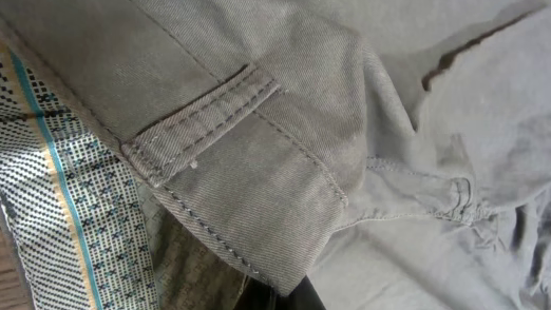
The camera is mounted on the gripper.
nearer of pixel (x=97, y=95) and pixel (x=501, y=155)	pixel (x=97, y=95)
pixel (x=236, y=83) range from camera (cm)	15.2
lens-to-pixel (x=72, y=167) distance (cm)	13.2
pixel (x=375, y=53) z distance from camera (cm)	19.5
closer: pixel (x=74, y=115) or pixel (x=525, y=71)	pixel (x=74, y=115)
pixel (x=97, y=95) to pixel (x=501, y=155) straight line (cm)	29.7
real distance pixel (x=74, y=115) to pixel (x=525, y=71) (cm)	31.6
